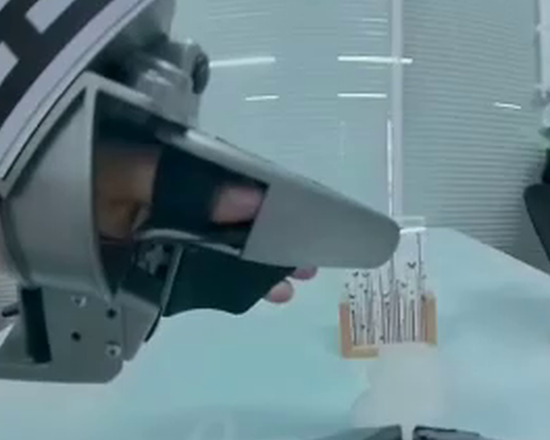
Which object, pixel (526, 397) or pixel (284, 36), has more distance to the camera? Pixel (284, 36).
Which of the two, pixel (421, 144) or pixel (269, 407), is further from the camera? Pixel (421, 144).
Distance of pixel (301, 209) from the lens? 99mm.
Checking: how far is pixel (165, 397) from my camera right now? 294mm.
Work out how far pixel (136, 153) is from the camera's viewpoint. 103mm.
